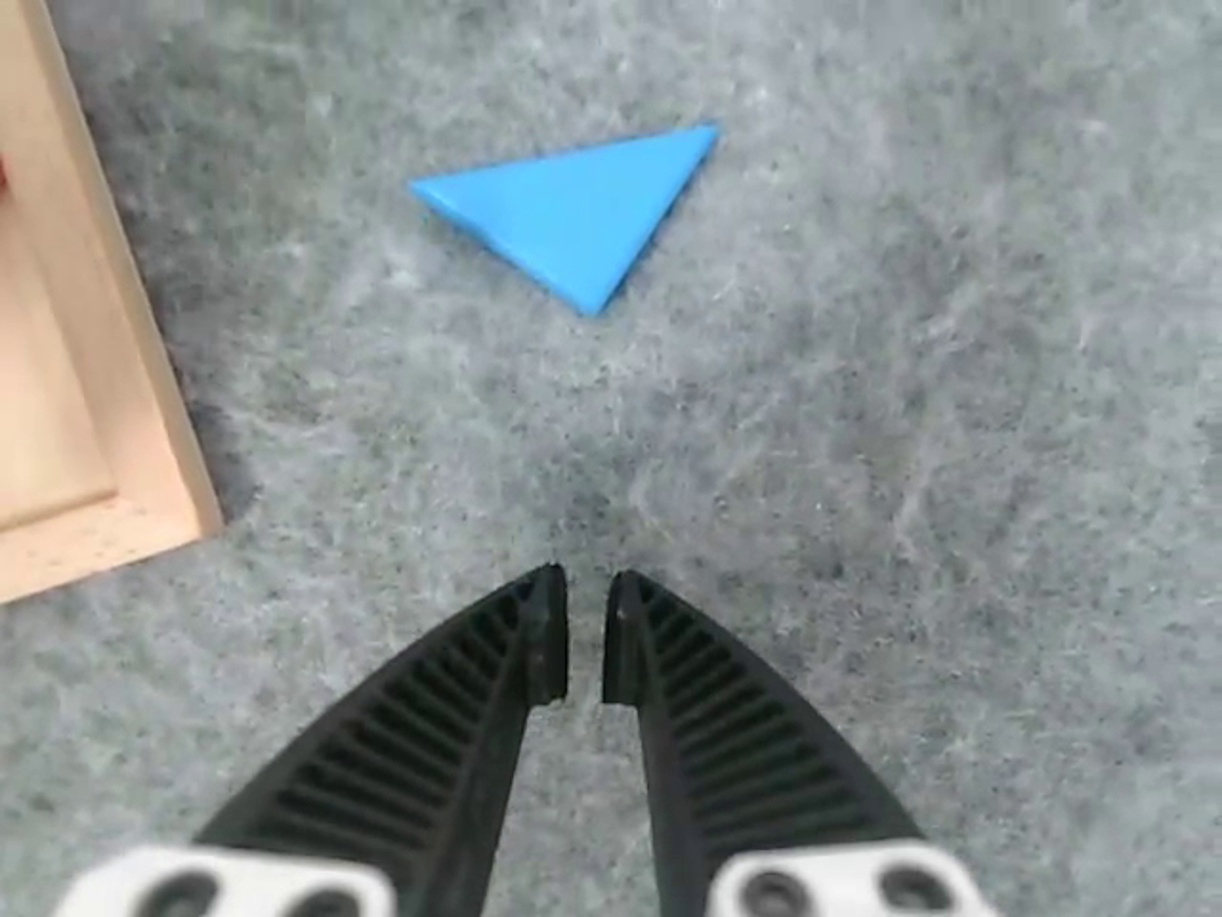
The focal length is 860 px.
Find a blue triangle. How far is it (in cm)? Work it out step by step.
Pixel: (575, 214)
Opposite edges: (563, 154), (593, 313)
Size in the image = √((593 - 563)² + (313 - 154)²) = 162 px
True size ≈ 2.5 cm
Distance from the camera = focal length · true size / size in the image = 860 · 2.5 / 162 = 13.3 cm
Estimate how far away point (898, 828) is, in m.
0.08
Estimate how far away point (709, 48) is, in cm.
14.2
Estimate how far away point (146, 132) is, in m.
0.13
